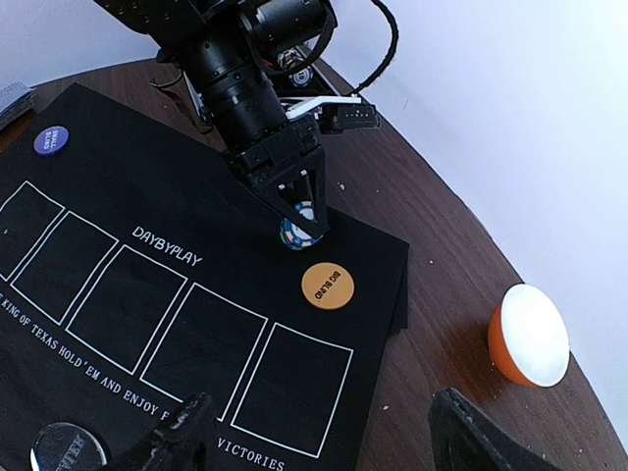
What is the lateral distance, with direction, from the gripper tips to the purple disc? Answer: 31.7 centimeters to the left
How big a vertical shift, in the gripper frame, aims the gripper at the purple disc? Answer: 7.3 centimeters up
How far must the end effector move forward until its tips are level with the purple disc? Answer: 25.7 centimeters
